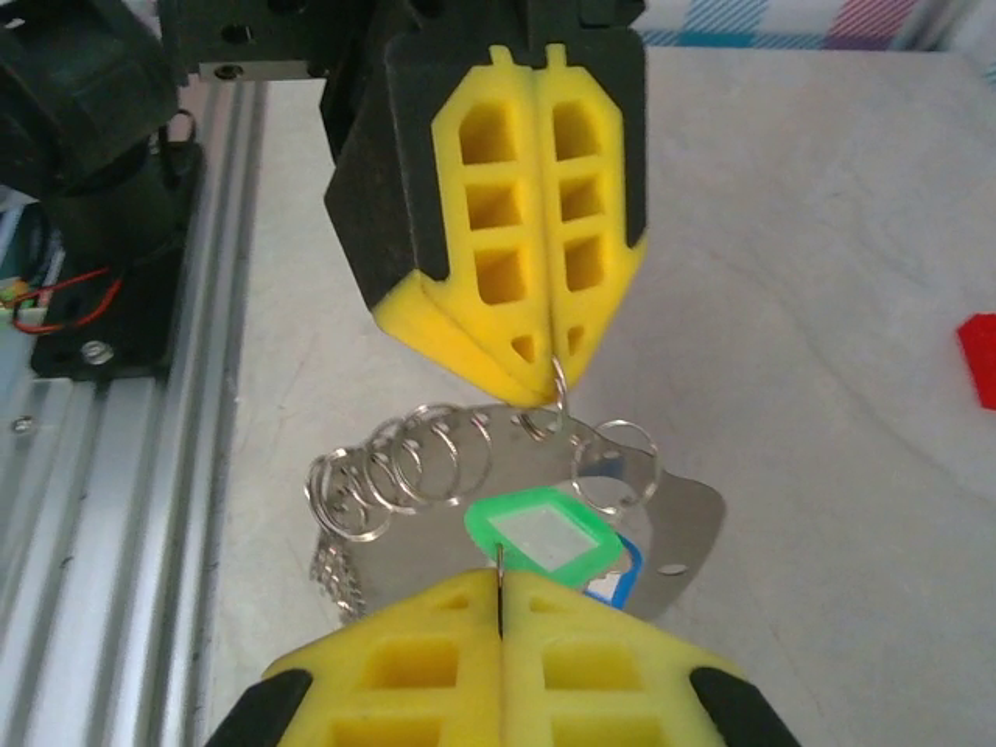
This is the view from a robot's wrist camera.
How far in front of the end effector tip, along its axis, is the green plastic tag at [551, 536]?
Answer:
The green plastic tag at [551, 536]: 0.9 inches.
